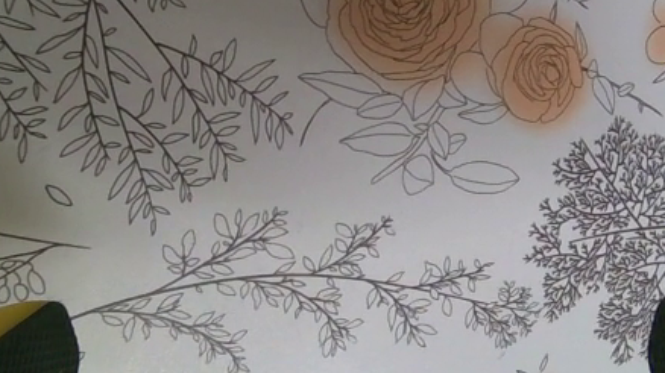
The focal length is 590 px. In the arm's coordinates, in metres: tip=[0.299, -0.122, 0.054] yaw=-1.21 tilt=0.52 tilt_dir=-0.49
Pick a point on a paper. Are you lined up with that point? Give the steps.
Paper: at (360, 72)
Going straight down, the gripper lands at: (286, 246)
Offset right in the picture ≈ 0.019 m
Offset up in the picture ≈ 0.038 m
Picture right, in the arm's axes = (cos(yaw), sin(yaw)) = (cos(-1.21), sin(-1.21)) = (0.353, -0.936)
Picture up, in the arm's axes = (-sin(yaw), cos(yaw)) = (0.936, 0.353)
Move = offset right × picture right + offset up × picture up = 0.019 × (0.353, -0.936) + 0.038 × (0.936, 0.353) = (0.042, -0.004) m
Goal = tip + move = (0.299, -0.122) + (0.042, -0.004) = (0.341, -0.126) m
Distance to move = √(0.042² + (-0.004)²) = 0.042 m
Lined up (within 0.02 m)? 0.042 ≥ 0.02, so no
